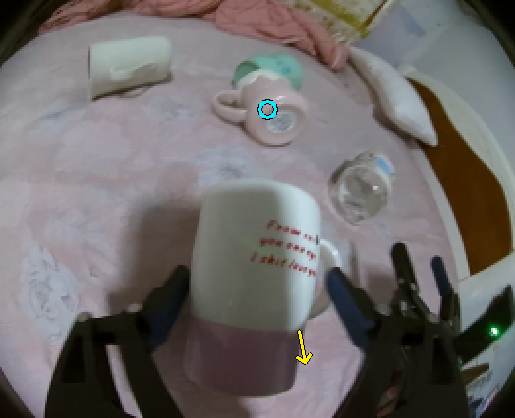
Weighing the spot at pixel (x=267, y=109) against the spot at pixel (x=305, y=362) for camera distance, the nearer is the spot at pixel (x=305, y=362).
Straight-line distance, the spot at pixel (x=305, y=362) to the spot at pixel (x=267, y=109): 25 centimetres.
